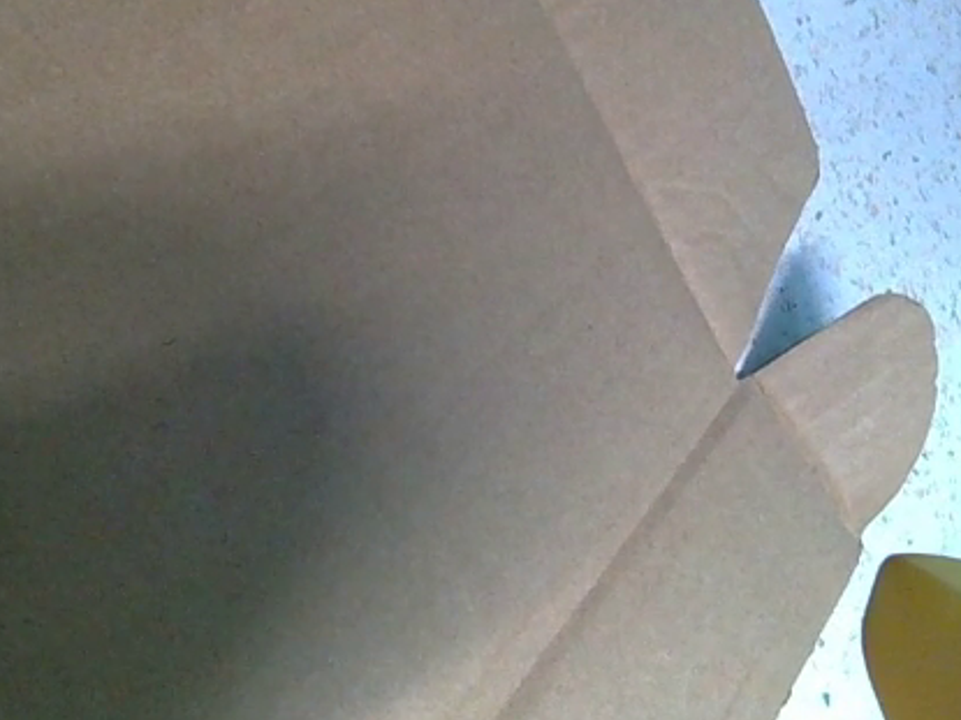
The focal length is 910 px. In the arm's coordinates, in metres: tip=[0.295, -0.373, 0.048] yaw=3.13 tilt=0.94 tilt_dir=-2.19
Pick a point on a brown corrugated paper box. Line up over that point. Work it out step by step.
Brown corrugated paper box: pixel (241, 184)
Going straight down, the gripper lands at: (259, 576)
Offset right in the image ≈ -0.006 m
Offset up in the image ≈ 0.054 m
Image right, in the arm's axes = (cos(yaw), sin(yaw)) = (cos(3.13), sin(3.13)) = (-1.000, 0.012)
Image up, in the arm's axes = (-sin(yaw), cos(yaw)) = (-0.012, -1.000)
Move = offset right * image right + offset up * image up = -0.006 * (-1.000, 0.012) + 0.054 * (-0.012, -1.000) = (0.005, -0.054) m
New position = tip + move = (0.295, -0.373) + (0.005, -0.054) = (0.300, -0.427) m
Distance to move = sqrt(0.005^2 + (-0.054)^2) = 0.054 m
Already lined up (within 0.02 m)? 0.054 >= 0.02, so no
